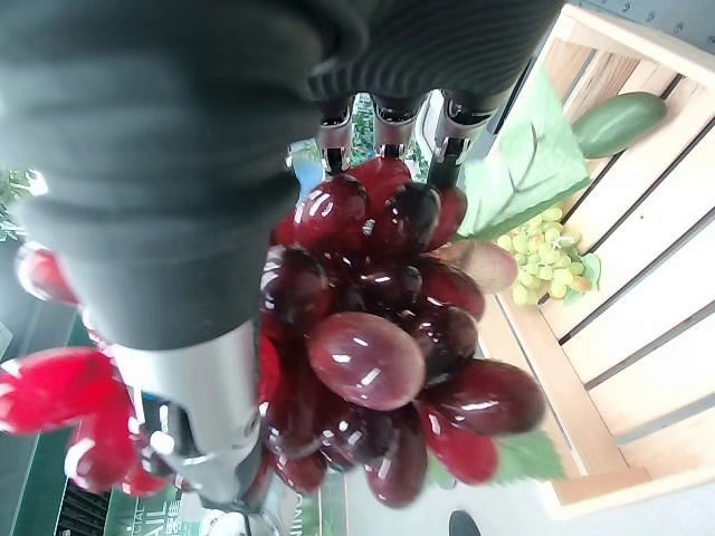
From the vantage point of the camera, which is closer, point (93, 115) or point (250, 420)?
point (93, 115)

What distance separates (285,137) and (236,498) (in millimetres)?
93

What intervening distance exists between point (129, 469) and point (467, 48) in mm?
144

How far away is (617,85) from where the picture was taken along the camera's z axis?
15.26 inches

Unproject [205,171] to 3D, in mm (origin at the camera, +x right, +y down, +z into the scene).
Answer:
(-19, -16, 50)

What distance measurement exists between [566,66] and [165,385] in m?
0.503

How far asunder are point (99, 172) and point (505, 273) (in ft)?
0.504

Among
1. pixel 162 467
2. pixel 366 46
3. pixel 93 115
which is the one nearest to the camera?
pixel 93 115

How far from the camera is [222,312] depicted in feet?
0.212

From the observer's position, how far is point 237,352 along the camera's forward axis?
0.071m

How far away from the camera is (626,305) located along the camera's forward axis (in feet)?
1.266

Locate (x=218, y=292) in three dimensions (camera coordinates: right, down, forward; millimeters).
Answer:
(-21, 1, 62)

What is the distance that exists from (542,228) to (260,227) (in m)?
0.504

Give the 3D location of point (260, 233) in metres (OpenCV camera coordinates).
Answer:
(-0.014, -0.009, 0.061)

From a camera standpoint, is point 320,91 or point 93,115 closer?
point 93,115

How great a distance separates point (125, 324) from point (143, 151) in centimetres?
3.0

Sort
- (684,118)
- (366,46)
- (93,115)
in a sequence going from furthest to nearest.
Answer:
(684,118) > (366,46) > (93,115)

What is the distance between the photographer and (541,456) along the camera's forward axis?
0.174 metres

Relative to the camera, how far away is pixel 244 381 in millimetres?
75

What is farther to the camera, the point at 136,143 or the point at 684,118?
the point at 684,118

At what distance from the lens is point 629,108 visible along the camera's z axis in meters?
0.355

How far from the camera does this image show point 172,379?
0.067 meters

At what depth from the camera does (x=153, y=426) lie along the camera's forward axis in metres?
0.072
